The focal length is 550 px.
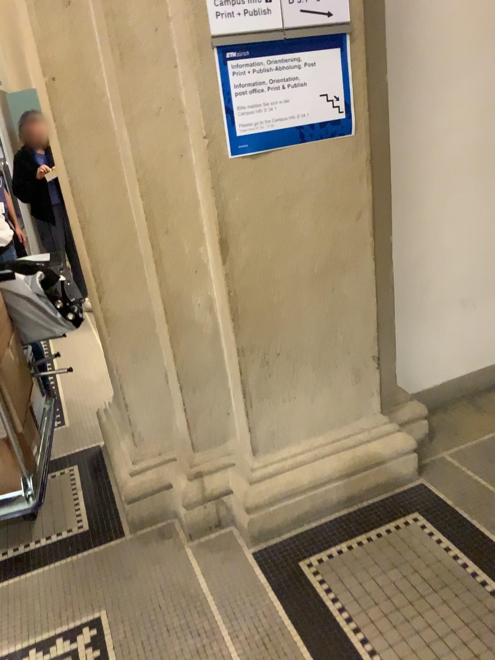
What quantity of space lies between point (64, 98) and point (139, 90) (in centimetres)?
25

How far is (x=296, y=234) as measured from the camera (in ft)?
5.72

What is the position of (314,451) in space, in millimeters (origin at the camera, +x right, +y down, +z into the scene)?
(241, 450, 2006)

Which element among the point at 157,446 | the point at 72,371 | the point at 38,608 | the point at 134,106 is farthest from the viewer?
the point at 72,371

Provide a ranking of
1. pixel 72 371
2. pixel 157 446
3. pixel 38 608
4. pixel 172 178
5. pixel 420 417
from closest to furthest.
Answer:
pixel 172 178, pixel 38 608, pixel 157 446, pixel 420 417, pixel 72 371

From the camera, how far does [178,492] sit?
6.58ft

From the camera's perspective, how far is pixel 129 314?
1915 millimetres

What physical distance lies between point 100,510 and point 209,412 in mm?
678

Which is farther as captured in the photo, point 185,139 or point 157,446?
point 157,446

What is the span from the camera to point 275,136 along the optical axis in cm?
161

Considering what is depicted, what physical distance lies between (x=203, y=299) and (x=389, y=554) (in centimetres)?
105

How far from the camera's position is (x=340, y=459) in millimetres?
2006

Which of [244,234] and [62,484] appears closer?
[244,234]

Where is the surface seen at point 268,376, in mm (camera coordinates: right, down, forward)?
(67, 164, 1864)

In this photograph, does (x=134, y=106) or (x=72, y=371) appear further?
(x=72, y=371)

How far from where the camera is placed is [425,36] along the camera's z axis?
6.66 ft

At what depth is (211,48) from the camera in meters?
1.47

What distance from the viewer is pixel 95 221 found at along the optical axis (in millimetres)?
1781

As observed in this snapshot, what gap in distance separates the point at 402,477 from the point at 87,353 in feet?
5.73

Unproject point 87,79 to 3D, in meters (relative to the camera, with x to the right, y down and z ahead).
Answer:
(-0.48, -0.74, 1.65)

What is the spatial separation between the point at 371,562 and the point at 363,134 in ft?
4.56

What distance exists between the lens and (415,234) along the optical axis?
7.48 ft

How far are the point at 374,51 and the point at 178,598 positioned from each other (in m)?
1.91
